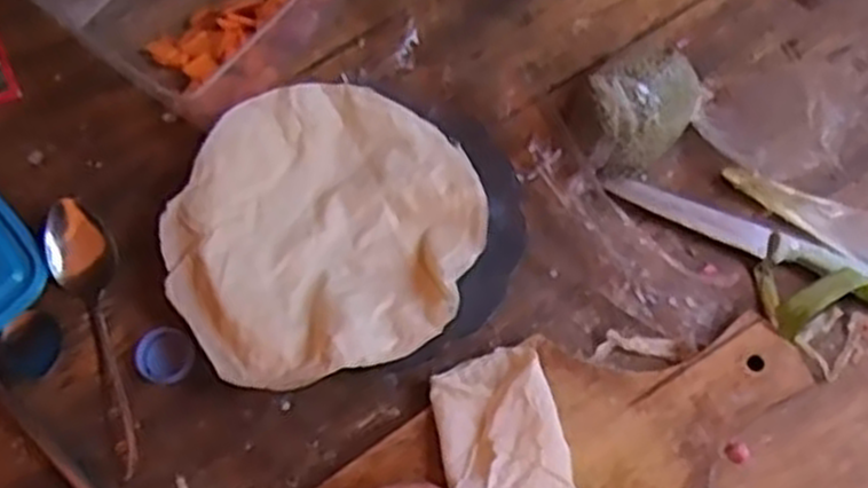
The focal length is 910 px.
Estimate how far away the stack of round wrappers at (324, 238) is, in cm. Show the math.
Endpoints: (159, 236), (487, 236)
Physical span ≈ 19.5 cm
Apparent span = 487 - 159 = 328 px
Depth = focal length · physical span / apparent span = 910 · 19.5 / 328 = 54.1 cm
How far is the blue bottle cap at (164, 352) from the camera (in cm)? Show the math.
Endpoints: (133, 355), (195, 355)
Physical span ≈ 3.7 cm
Apparent span = 195 - 133 = 62 px
Depth = focal length · physical span / apparent span = 910 · 3.7 / 62 = 54.3 cm
